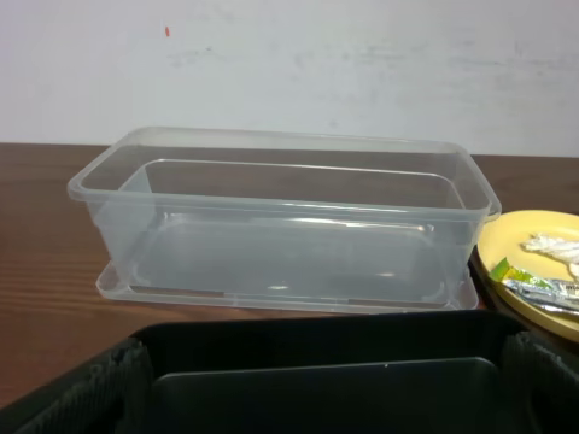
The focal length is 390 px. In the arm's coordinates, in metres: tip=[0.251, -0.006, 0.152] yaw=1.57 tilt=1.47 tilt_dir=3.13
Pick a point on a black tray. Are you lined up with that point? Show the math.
Black tray: pixel (408, 373)
Going straight down, the gripper lands: below the image
Error right in the image ≈ 0.070 m
Error up in the image ≈ 0.114 m
Image right, in the arm's axes = (cos(yaw), sin(yaw)) = (cos(1.57), sin(1.57)) = (0.001, 1.000)
Image up, in the arm's axes = (-sin(yaw), cos(yaw)) = (-1.000, 0.001)
Move = error right × image right + error up × image up = 0.070 × (0.001, 1.000) + 0.114 × (-1.000, 0.001) = (-0.114, 0.070) m
Target = tip + move = (0.251, -0.006) + (-0.114, 0.070) = (0.137, 0.064) m
Length of the move = √((-0.114)² + 0.070²) = 0.134 m
Lined up (within 0.02 m)? 0.134 ≥ 0.02, so no
